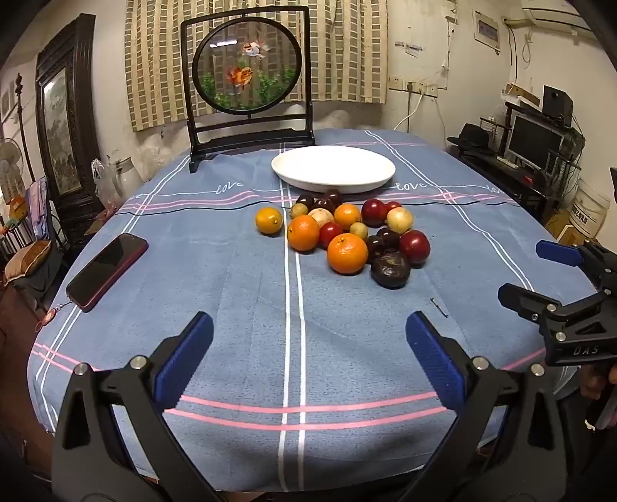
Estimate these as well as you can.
Estimate how far from the lens the spot at pixel [346, 58] is.
Options: 88.2cm | 153.5cm
-> 88.2cm
Tell me by how much the spot at pixel [454, 197] is farther from the camera than the spot at pixel [461, 277].
Options: 4.6cm | 6.9cm | 10.3cm | 15.4cm
-> 15.4cm
Please compare the spot at pixel [235, 83] and the spot at pixel [397, 330] and say which is nearer to the camera.
Options: the spot at pixel [235, 83] | the spot at pixel [397, 330]
-> the spot at pixel [397, 330]
Which is farther away in this picture, the spot at pixel [321, 222] or the spot at pixel [286, 380]?
Options: the spot at pixel [286, 380] | the spot at pixel [321, 222]
-> the spot at pixel [321, 222]
